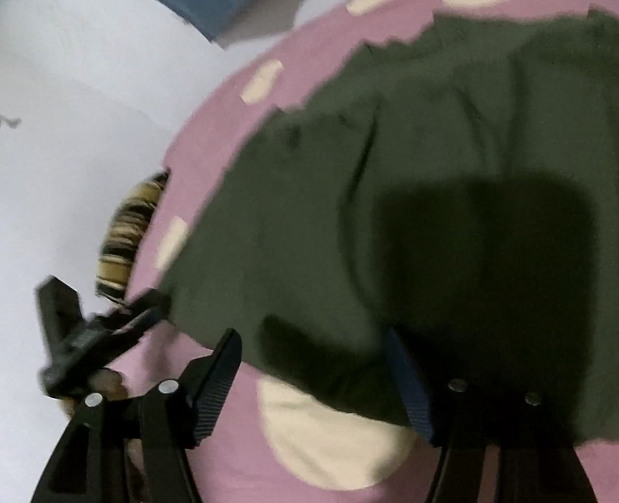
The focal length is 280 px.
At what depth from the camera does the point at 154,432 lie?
51mm

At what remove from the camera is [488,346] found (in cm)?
8.5

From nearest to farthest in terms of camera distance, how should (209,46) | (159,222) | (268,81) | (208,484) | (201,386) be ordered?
(201,386) < (208,484) < (268,81) < (159,222) < (209,46)

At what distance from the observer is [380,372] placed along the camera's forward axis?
0.11 meters

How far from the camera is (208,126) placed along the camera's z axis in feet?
1.81

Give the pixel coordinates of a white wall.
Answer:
(47, 175)

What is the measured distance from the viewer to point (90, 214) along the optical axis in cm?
81.6

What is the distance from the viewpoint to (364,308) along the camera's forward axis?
12.2 cm

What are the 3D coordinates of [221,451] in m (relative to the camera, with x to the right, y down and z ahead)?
(-0.073, 0.162, 0.173)

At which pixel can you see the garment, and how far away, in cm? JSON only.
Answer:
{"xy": [449, 175], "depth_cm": 11.9}

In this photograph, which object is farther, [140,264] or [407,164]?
[140,264]

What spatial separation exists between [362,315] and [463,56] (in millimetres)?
193

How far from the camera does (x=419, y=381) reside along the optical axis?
0.07 m

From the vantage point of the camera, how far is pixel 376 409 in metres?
0.10

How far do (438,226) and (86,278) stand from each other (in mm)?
1145

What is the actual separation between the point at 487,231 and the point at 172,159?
0.87 meters

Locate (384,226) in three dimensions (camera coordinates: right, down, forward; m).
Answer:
(0.037, -0.012, 0.130)

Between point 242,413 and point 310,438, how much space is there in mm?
70

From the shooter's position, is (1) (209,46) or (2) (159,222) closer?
(2) (159,222)
